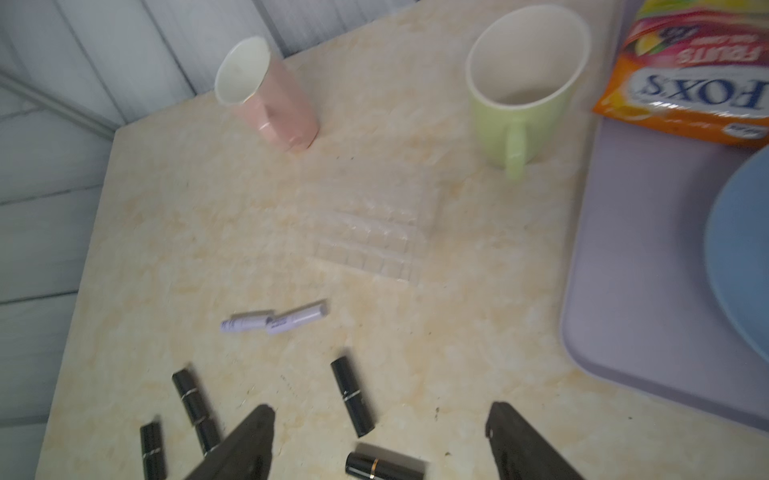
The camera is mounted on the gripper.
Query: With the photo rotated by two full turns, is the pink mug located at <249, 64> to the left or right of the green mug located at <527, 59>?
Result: Left
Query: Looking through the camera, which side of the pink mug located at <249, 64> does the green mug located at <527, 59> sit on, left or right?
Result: Right
